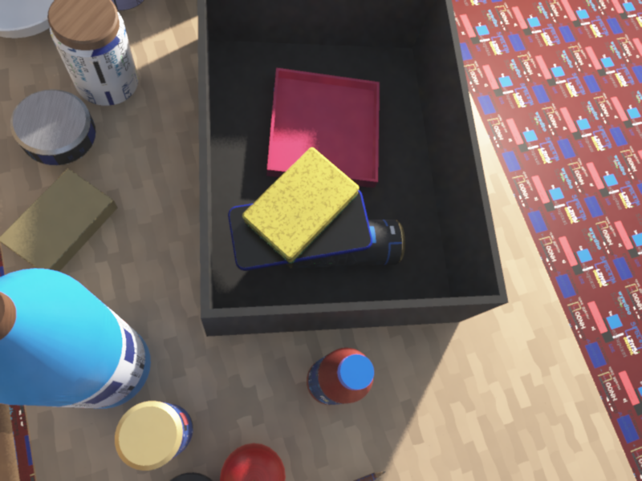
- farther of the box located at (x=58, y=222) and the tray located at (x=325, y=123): the tray
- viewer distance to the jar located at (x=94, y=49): 55.4 centimeters
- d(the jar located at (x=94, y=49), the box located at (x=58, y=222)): 18.9 centimeters
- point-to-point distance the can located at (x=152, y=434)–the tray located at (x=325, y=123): 42.7 centimeters
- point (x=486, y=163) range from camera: 71.4 centimeters
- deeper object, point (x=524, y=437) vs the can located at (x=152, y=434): point (x=524, y=437)
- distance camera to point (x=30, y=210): 57.3 centimeters
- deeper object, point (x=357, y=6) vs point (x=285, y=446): point (x=357, y=6)
